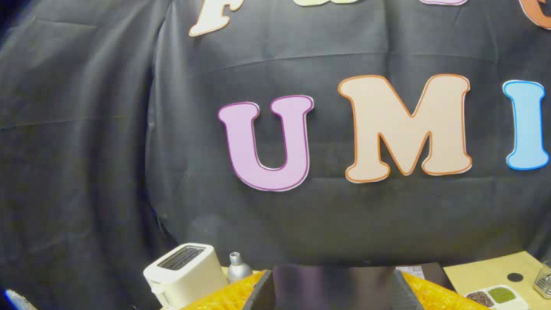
Q: How far does the small divided dish seen at (496, 298) lie from the point of view of this shot?
A: Approx. 13.0 inches
Q: From the camera's point of view, which is nearer: the surface at (528, 288) or the surface at (502, 246)?
A: The surface at (528, 288)
Q: Taking 40 inches as the threshold, is the little bottle seen at (237, 267) beyond it from the camera?
A: No
Q: Taking 60 inches as the threshold, is the surface at (432, 204) beyond it from the camera?
A: No
Q: Relative to the camera, is the surface at (222, 77) farther off than the surface at (337, 85)?
A: Yes
Q: What's the depth of the surface at (481, 43) in this frame?
A: Approx. 19.1 inches
Q: What's the distance between the surface at (528, 288) and the little bottle seen at (237, 267)?
A: Approx. 30.6 inches
Q: In the actual world, the surface at (481, 43) is how far from the small divided dish seen at (496, 298)?
A: Approx. 32.4 inches
